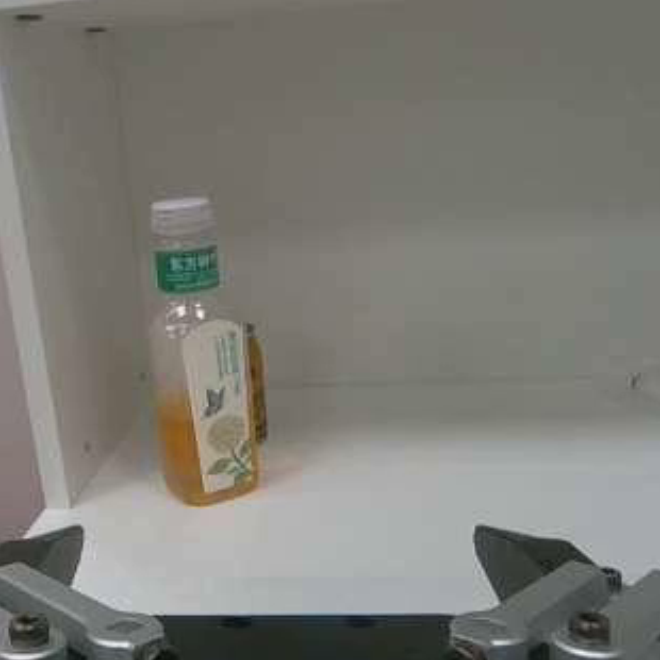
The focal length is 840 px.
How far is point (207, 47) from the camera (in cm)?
70.7
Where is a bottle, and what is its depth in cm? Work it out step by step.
Pixel: (199, 348)
Opposite edges: (181, 199), (214, 501)
Size in pixels = √((214 - 181)² + (501 - 199)²) = 304 px
True size ≈ 20.4 cm
Distance from the camera = focal length × true size / size in pixels = 840 × 20.4 / 304 = 56.4 cm
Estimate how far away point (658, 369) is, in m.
0.714
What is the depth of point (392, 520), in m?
0.538
